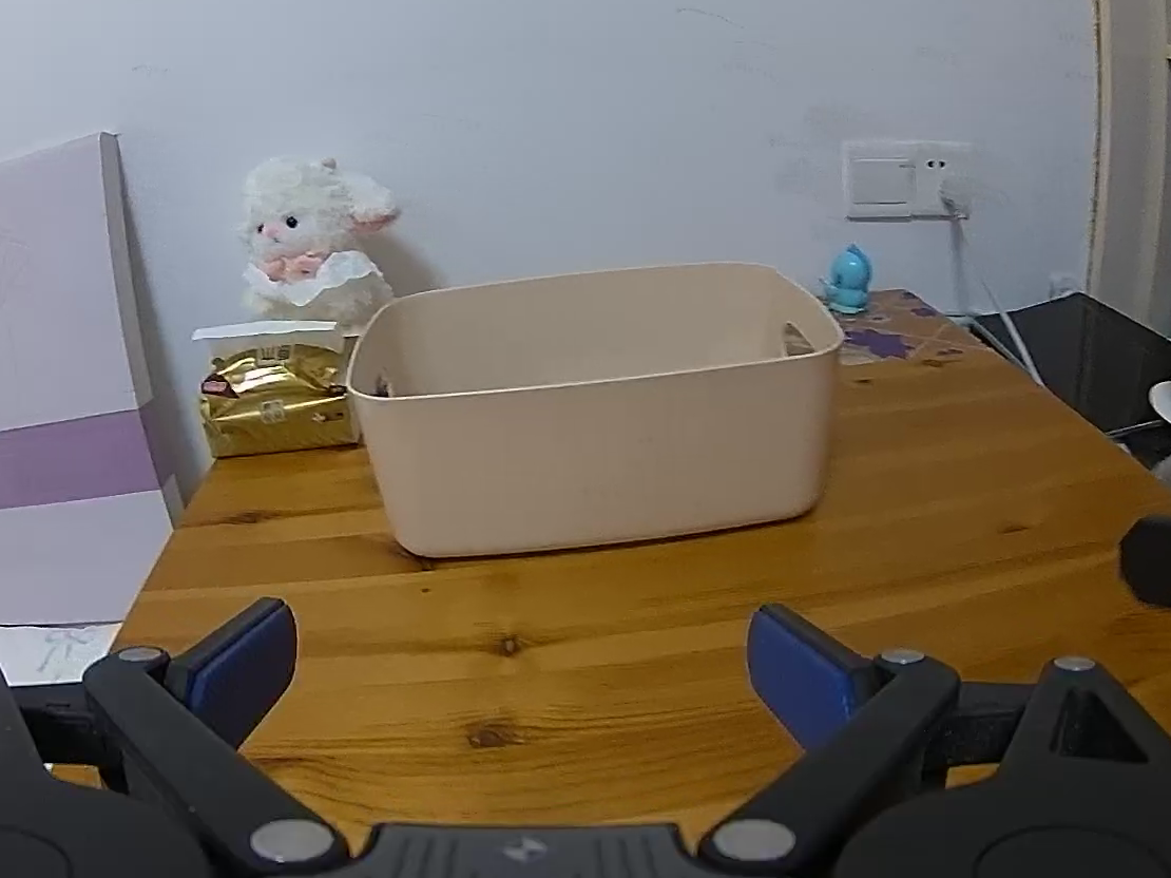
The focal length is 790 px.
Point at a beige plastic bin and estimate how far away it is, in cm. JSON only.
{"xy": [609, 431], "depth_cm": 42.8}
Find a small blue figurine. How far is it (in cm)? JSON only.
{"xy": [848, 278], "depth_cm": 78.1}
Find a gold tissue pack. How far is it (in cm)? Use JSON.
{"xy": [276, 404], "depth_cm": 63.2}
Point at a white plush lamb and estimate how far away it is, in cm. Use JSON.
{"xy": [308, 241], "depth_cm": 69.6}
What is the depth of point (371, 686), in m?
0.395
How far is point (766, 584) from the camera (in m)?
0.431
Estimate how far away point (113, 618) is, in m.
0.841
